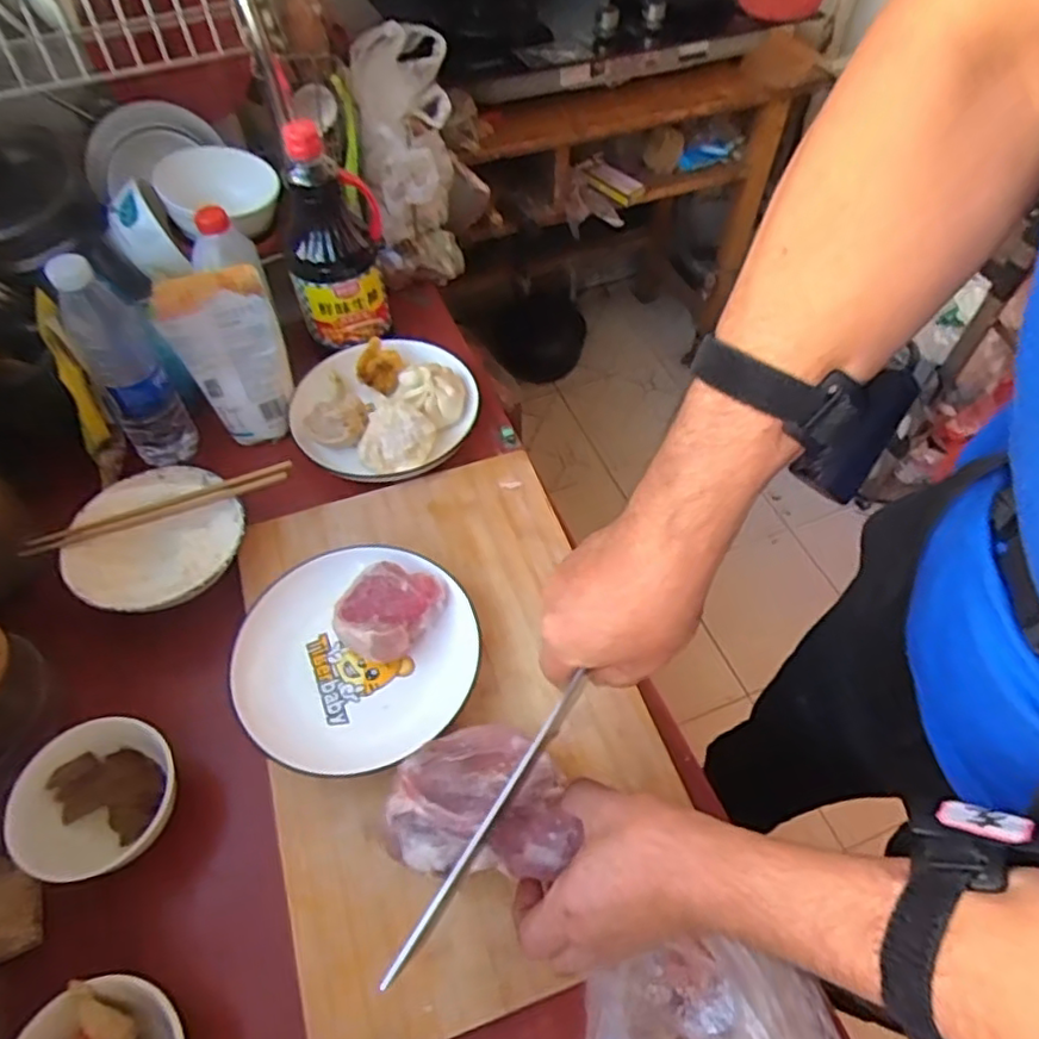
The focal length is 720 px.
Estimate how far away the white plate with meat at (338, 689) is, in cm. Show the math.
Opposite edges: (230, 661), (478, 661)
True size: about 20.8 cm
Size in the image = 478 - 230 = 248 px
Depth = focal length * true size / size in the image = 720 * 20.8 / 248 = 60.4 cm
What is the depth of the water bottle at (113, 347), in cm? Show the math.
Opposite edges: (61, 254), (188, 462)
True size: about 24.3 cm
Size in the image = sqrt((188 - 61)^2 + (462 - 254)^2) = 244 px
Depth = focal length * true size / size in the image = 720 * 24.3 / 244 = 71.7 cm
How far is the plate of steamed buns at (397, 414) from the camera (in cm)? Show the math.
Opposite edges: (289, 411), (479, 411)
True size: about 20.8 cm
Size in the image = 479 - 289 = 190 px
Depth = focal length * true size / size in the image = 720 * 20.8 / 190 = 78.8 cm
